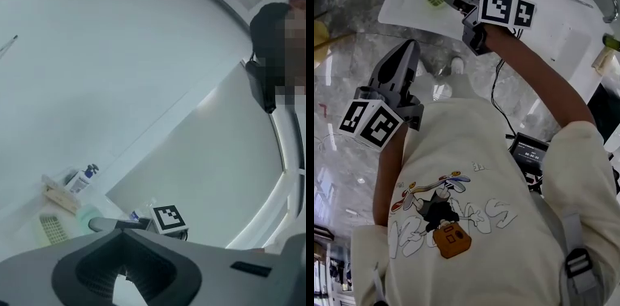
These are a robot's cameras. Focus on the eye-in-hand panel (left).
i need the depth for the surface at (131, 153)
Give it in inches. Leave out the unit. 23.6
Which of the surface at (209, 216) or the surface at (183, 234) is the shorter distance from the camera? surface at (183, 234)
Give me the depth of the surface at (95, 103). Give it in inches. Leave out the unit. 19.0
